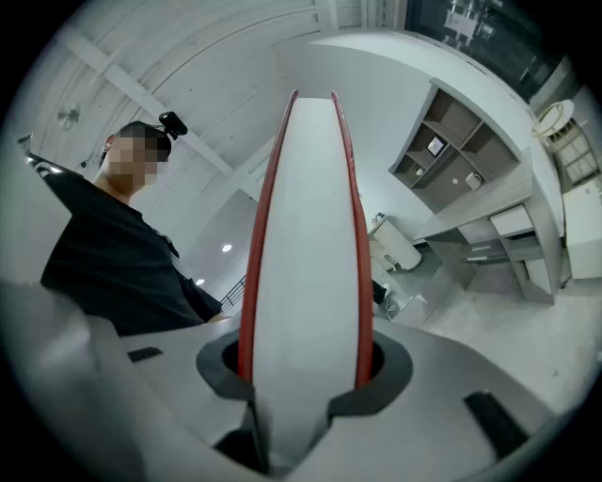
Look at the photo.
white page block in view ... YES.
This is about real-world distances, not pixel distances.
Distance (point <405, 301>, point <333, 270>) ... 1659 millimeters.
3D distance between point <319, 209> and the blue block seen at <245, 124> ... Blue block not found.
